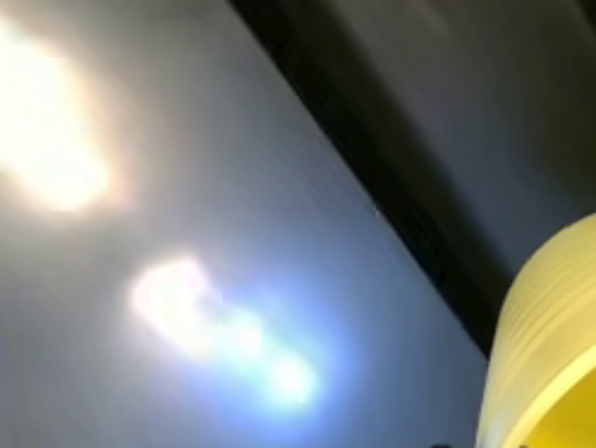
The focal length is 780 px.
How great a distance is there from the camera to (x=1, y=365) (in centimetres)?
24.4

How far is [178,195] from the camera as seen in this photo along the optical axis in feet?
0.761

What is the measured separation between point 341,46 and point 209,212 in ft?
0.198

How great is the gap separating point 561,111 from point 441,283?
6.3 cm

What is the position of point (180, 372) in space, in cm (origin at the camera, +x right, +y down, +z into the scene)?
(-3.4, 4.5, 24.2)

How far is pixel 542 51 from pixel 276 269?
0.101 metres

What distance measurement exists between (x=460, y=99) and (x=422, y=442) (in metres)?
0.108

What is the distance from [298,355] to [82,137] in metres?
0.087

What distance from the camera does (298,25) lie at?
22.1 centimetres

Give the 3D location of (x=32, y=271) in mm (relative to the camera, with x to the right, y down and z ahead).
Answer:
(-74, 14, 238)

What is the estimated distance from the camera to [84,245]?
0.236 metres

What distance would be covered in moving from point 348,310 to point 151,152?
0.238 ft

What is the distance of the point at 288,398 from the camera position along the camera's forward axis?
0.794 ft

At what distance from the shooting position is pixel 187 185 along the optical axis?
0.231 m

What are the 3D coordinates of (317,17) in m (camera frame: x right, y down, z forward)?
(0.006, -0.057, 0.221)

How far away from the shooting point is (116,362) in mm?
242

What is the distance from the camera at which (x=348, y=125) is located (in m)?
0.226

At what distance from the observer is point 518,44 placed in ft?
0.716
